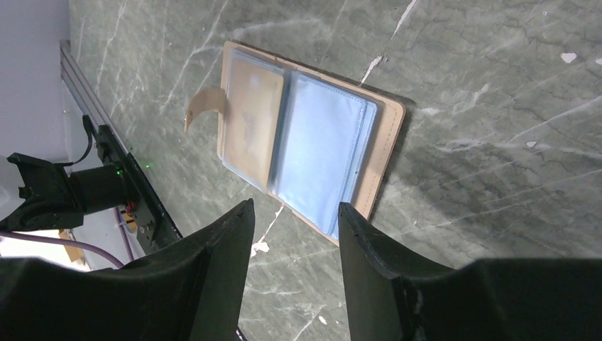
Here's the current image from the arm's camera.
* **the tan rectangular leather-look card holder at [392, 109] distance from viewpoint (millimeters):** 164
* **the tan rectangular leather-look card holder at [392, 109] side-to-side offset (millimeters):** right: 51
